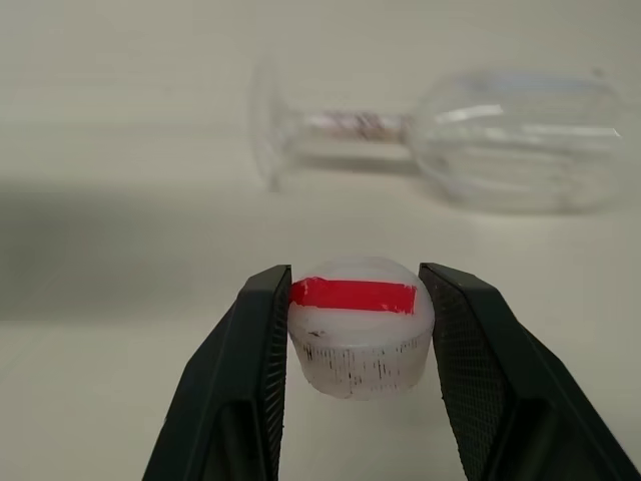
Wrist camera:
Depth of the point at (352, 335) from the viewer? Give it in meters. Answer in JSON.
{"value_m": 0.079}
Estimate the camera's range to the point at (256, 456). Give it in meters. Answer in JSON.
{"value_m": 0.063}
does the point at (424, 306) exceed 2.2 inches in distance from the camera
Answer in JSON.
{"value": true}
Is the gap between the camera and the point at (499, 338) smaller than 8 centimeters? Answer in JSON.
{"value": true}
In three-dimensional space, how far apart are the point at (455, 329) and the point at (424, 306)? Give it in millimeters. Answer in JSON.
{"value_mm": 8}
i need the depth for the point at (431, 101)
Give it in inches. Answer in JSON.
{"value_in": 8.3}
